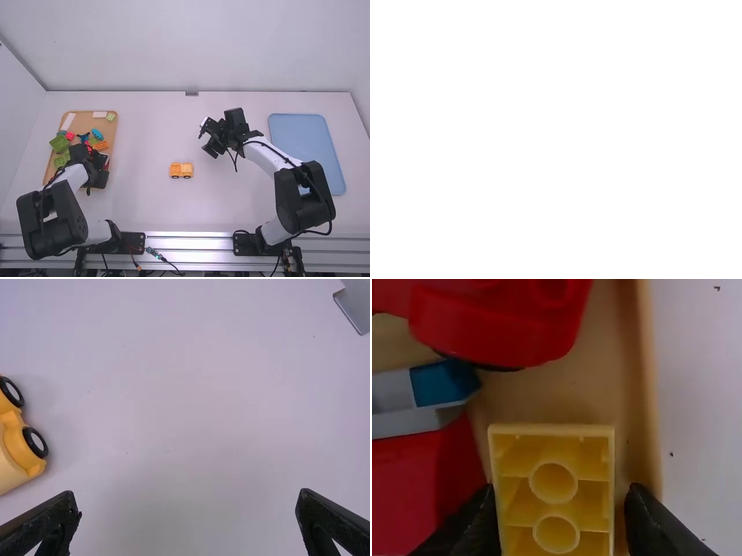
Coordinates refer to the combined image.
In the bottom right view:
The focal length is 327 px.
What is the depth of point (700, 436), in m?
0.101
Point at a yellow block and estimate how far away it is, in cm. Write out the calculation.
Position in the image: (595, 494)
Edge pixels: (497, 503), (613, 503)
Size in pixels = 613 - 497 = 116 px
Real size ~ 3.1 cm
Distance = focal length * real size / size in pixels = 327 * 3.1 / 116 = 8.7 cm
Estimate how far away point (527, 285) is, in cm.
7.2
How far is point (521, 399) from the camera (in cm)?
10.4
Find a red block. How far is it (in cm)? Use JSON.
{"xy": [389, 491], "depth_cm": 8.8}
